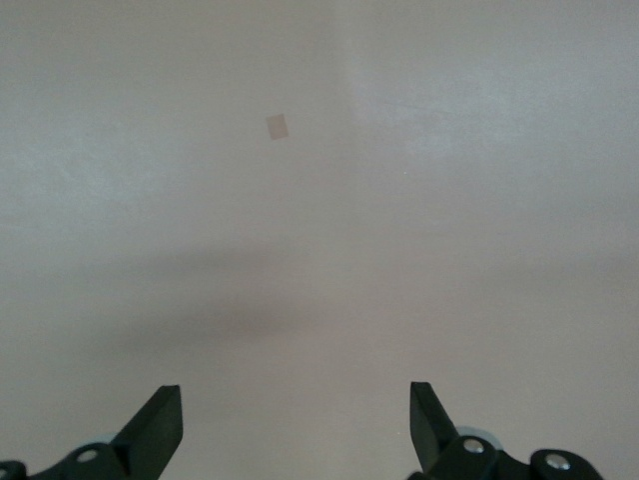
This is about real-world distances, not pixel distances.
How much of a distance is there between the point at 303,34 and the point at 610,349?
0.600 meters

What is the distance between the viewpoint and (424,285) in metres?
0.534

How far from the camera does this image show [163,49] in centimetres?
48.8

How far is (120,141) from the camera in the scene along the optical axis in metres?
0.508

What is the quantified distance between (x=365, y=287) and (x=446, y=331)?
0.132 m

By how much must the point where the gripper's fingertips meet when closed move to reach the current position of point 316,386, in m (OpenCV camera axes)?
(0.001, 0.144, 0.397)

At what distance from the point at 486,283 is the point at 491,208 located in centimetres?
10.3

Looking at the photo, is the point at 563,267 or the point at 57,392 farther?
the point at 57,392

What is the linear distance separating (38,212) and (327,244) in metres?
0.398

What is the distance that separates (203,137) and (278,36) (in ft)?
0.521

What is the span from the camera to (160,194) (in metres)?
0.519

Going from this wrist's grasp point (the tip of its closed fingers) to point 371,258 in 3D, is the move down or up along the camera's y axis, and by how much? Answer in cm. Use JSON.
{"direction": "up", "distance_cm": 4.3}

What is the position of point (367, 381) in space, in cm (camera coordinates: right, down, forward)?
(6.6, 19.8, 55.9)

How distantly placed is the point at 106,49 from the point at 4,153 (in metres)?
0.197

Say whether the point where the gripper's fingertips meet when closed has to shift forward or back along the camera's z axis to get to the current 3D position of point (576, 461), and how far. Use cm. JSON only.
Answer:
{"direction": "back", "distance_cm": 7.1}

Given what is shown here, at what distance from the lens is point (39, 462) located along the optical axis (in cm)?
58.6

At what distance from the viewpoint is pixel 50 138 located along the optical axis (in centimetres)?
50.8

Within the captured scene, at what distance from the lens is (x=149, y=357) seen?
21.97 inches

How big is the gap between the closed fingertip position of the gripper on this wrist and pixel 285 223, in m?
0.372

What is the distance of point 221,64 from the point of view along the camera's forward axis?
0.490m

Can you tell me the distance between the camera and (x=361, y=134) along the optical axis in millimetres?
502

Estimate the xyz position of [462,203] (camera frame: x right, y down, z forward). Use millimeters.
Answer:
(186, -54, 514)

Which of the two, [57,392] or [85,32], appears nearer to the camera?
[85,32]

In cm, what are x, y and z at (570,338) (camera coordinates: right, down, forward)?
(35.0, 13.3, 54.2)
